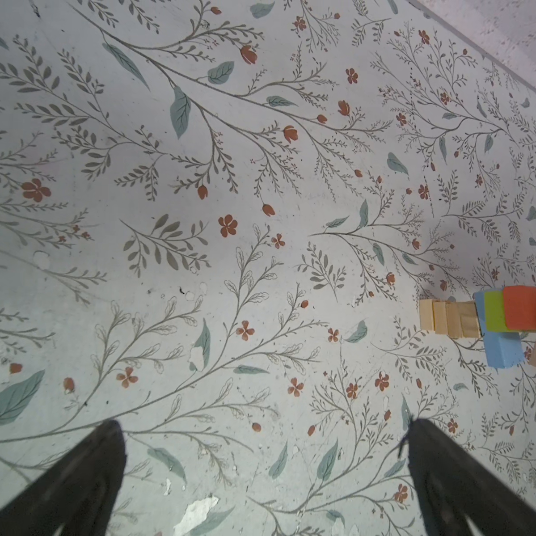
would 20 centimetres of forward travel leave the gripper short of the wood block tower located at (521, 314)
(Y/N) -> N
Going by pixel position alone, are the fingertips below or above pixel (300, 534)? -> above
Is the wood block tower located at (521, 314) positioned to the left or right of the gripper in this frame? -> right
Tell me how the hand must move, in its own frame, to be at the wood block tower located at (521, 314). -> 18.9 centimetres to the right, 4.3 centimetres down, 12.1 centimetres forward
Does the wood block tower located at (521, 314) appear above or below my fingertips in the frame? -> above
